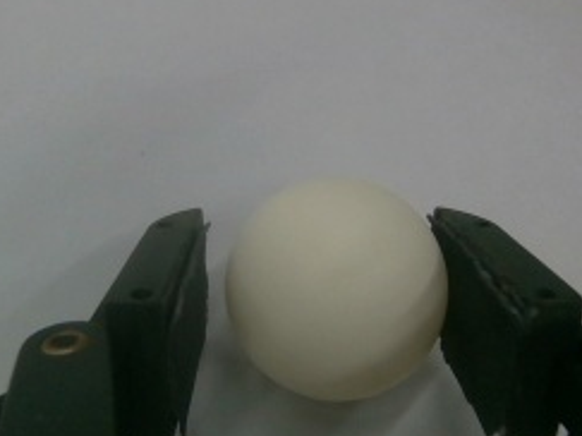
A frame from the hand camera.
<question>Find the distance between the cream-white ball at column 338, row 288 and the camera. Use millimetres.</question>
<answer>Its depth is about 71 millimetres.</answer>
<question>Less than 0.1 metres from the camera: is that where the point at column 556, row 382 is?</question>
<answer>yep</answer>
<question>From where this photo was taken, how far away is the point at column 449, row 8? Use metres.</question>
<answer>Its depth is about 0.182 metres.</answer>
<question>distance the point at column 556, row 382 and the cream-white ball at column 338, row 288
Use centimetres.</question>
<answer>About 3.0 centimetres, straight-line.</answer>
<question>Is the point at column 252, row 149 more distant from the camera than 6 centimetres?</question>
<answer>yep</answer>
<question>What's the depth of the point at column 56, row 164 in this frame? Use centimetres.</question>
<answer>Roughly 12.8 centimetres.</answer>
